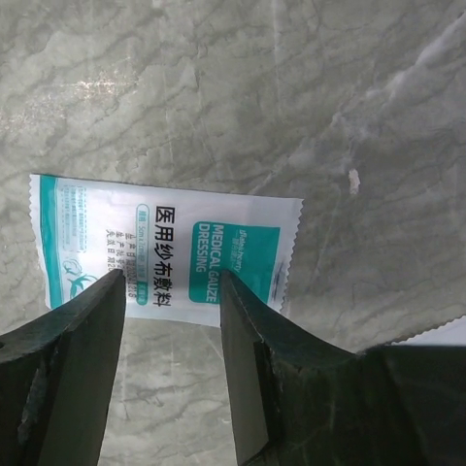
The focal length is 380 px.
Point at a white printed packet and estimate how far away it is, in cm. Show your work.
Position in the image: (172, 238)
Edges: (36, 241), (288, 265)
Apparent size = √((288 − 36)² + (265 − 241)²) = 253 px
Physical size ≈ 10.2 cm
Distance = focal length × physical size ÷ apparent size = 380 × 10.2 ÷ 253 = 15.3 cm
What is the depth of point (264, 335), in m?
0.083
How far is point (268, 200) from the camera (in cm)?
13.7
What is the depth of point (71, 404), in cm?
8.2
